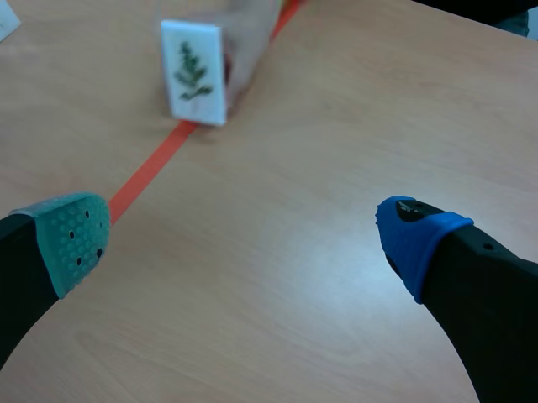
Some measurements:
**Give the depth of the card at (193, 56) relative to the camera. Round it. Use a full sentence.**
The camera sees the card at (193, 56) at a depth of 12 inches.

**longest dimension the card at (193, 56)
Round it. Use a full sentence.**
Based on the photo, the length of the card at (193, 56) is estimated at 4 inches.

